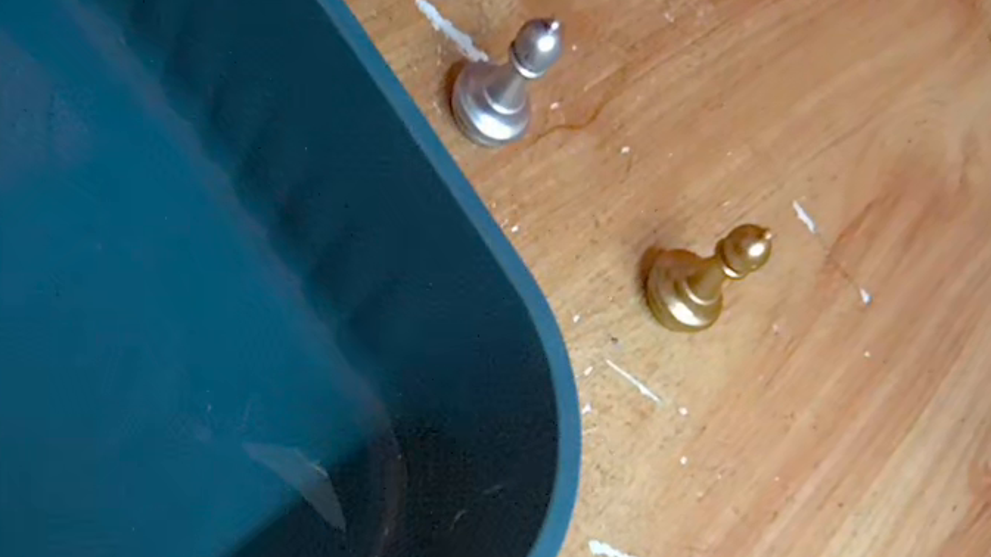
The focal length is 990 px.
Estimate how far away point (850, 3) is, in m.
0.389
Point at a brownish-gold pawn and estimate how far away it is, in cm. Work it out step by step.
Position in the image: (689, 280)
Endpoints: (644, 299), (762, 266)
Span in pixels = √((762 - 644)² + (299 - 266)²) = 123 px
Actual span ≈ 3.5 cm
Distance from the camera = focal length × actual span / span in pixels = 990 × 3.5 / 123 = 28.2 cm
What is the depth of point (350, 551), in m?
0.239
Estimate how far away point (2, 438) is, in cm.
21.5
